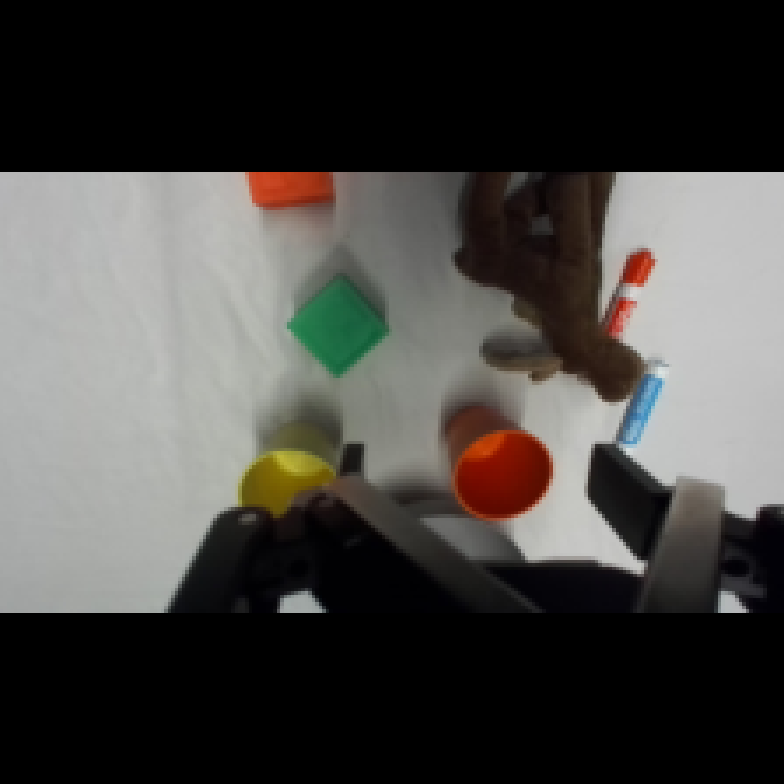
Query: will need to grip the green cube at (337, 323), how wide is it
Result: I'd put it at 5.5 centimeters.
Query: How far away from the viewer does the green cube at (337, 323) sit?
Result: The camera is 31.4 centimeters from the green cube at (337, 323).
